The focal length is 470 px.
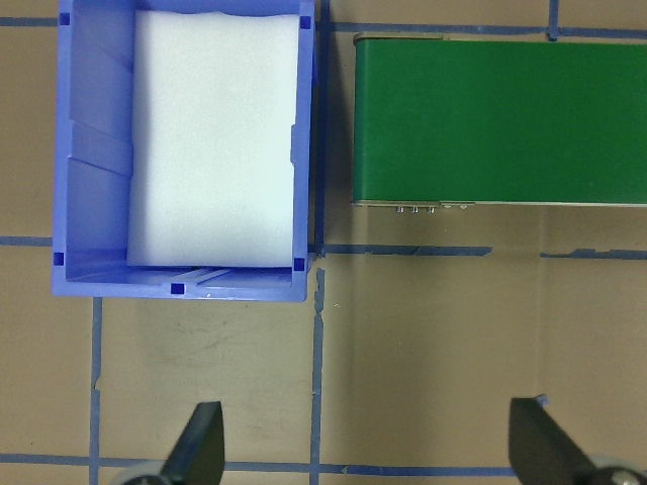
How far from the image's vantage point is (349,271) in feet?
1.651

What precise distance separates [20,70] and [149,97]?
0.516ft

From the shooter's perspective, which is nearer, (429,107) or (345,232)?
(429,107)

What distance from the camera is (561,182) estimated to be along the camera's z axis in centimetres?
42.7

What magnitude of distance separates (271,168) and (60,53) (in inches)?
8.05

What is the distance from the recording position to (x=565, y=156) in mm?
427

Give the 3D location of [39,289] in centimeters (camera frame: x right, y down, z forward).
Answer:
(-31.5, 5.1, 51.0)

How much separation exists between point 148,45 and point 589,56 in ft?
1.401

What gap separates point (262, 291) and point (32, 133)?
33.9cm

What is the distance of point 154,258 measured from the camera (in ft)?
1.571

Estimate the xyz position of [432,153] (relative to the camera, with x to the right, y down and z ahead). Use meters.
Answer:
(0.096, -0.082, 0.428)

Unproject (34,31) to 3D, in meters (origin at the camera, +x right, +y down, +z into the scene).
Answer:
(-0.317, -0.229, 0.504)

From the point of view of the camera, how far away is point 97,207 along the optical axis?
42.3 centimetres

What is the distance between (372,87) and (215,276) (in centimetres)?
22.5

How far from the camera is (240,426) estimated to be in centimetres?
50.9

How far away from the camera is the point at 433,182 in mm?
429

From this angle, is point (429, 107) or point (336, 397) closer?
point (429, 107)

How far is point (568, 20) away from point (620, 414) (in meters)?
0.425

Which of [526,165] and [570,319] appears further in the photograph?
[570,319]

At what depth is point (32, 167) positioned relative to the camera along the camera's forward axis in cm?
50.8

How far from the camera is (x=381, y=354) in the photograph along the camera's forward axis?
50.5 centimetres
